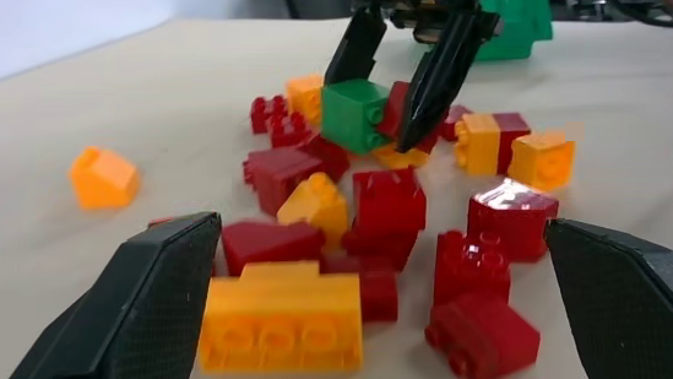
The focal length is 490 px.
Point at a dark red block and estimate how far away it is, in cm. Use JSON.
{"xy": [484, 337], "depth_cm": 15.6}
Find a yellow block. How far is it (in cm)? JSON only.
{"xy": [541, 163], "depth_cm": 24.6}
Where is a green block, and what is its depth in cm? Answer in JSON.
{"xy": [353, 104], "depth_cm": 26.2}
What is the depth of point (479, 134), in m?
0.253
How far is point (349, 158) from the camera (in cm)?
28.6
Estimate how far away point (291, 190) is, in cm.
23.6
